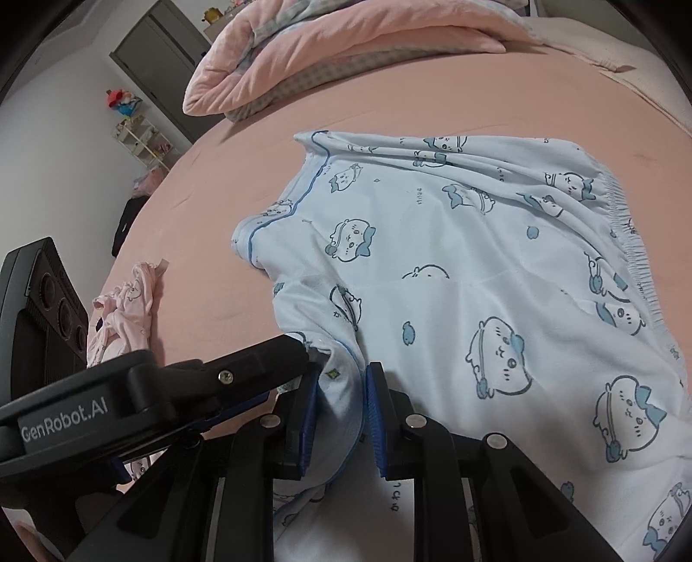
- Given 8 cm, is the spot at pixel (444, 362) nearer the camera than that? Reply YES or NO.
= NO
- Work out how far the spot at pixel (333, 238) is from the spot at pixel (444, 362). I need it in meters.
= 0.119
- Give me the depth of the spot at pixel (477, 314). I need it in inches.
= 4.8
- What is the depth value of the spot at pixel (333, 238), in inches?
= 7.5
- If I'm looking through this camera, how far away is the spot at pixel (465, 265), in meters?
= 0.132
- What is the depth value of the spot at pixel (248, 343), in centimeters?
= 19.2
